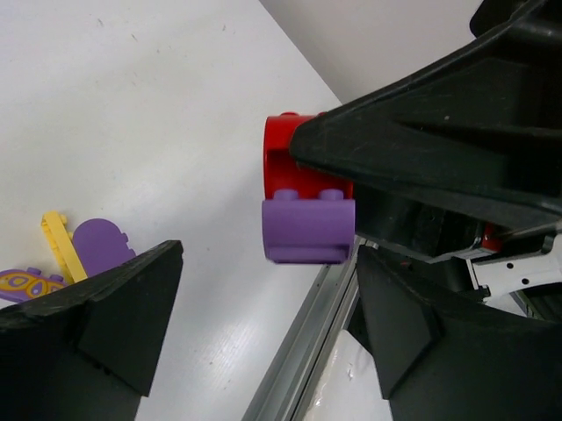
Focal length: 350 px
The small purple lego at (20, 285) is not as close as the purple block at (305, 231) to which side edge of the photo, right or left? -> Right
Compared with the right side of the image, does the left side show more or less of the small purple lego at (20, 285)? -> More
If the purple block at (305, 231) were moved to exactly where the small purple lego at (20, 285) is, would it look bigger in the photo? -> No
